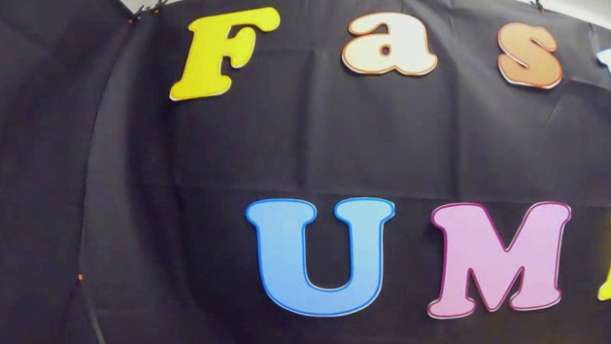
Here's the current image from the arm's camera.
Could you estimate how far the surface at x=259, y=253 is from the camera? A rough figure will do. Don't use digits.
seventy-two centimetres

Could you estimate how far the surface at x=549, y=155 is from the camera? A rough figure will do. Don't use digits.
fifty-nine centimetres

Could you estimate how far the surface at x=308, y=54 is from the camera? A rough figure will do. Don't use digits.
seventy-six centimetres

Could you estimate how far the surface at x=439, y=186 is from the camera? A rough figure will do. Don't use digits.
sixty-five centimetres

